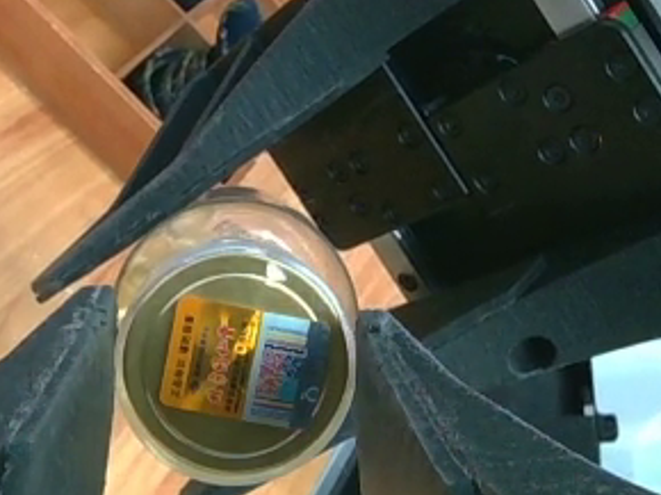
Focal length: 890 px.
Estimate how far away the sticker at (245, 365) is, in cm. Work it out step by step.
Actual size ~ 1.8 cm
Edge pixels: (236, 418), (256, 310)
Size in pixels = sqrt((256 - 236)**2 + (418 - 310)**2) = 110 px
Depth = focal length * actual size / size in pixels = 890 * 1.8 / 110 = 14.6 cm
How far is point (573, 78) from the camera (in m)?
0.17
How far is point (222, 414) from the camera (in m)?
0.14
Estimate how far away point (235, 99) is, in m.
0.18
